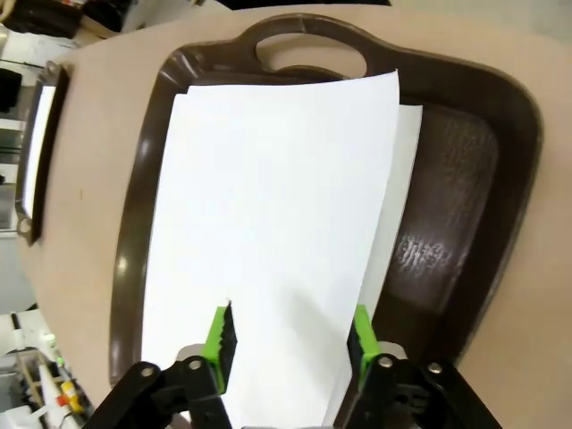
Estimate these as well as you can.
the top sheet at [276, 205] observed depth = 8.0 inches
the tray at [466, 169] camera distance = 5.8 inches
point [473, 82] distance to camera = 5.0 inches
point [367, 195] camera depth = 6.6 inches
lens-to-point [502, 337] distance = 5.4 inches
measured depth of point [25, 179] = 25.5 inches
larger camera distance point [393, 97] or point [253, 232] = point [253, 232]
point [250, 52] camera depth = 7.9 inches
